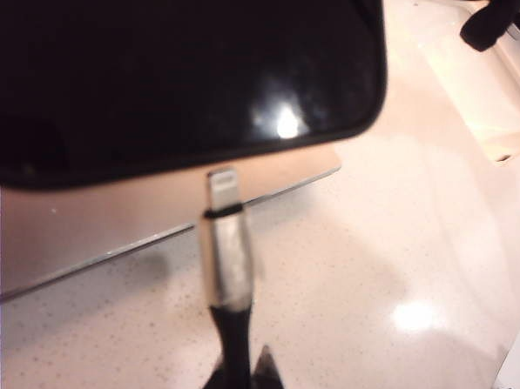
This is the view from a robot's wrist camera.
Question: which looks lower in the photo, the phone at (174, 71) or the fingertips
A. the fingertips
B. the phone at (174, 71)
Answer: A

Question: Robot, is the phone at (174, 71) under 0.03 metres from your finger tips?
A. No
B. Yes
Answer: A

